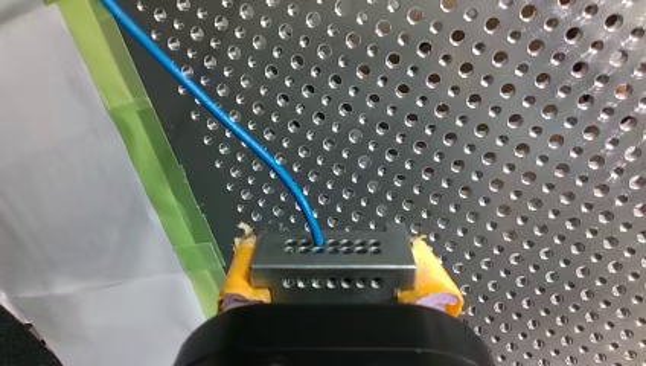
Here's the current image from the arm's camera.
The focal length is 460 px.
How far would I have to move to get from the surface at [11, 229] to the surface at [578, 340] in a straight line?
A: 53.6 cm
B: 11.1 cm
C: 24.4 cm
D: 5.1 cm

A

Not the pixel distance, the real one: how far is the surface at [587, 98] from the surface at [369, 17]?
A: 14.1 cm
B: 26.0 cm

A

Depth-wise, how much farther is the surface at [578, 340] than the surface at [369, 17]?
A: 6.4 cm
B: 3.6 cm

A

